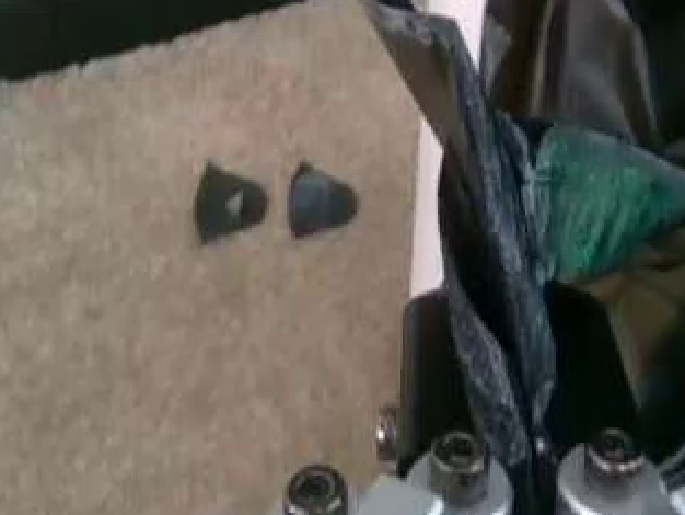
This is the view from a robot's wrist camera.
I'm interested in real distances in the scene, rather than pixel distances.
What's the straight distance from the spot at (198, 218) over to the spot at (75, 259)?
0.068 m
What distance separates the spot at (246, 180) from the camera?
0.449 m
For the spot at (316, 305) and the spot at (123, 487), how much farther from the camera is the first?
0.062 m
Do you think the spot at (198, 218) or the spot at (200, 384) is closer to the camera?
the spot at (200, 384)
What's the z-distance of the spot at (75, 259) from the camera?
0.407 m
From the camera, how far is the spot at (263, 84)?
0.498 m
